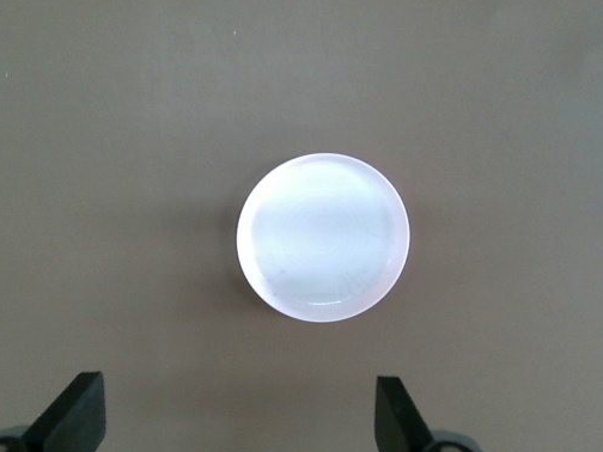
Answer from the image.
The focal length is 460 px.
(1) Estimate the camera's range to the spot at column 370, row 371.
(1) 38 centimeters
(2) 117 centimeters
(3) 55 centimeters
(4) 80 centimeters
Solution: 3
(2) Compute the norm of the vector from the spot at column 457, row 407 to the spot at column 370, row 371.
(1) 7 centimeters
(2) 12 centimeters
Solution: 2
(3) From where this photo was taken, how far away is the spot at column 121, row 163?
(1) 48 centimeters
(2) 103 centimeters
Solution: 1
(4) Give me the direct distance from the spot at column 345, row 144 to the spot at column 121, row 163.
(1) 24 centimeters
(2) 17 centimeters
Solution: 1
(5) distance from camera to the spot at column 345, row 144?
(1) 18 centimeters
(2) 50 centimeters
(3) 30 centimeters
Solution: 2
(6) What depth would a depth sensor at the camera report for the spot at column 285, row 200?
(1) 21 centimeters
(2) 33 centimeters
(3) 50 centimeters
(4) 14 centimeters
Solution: 3
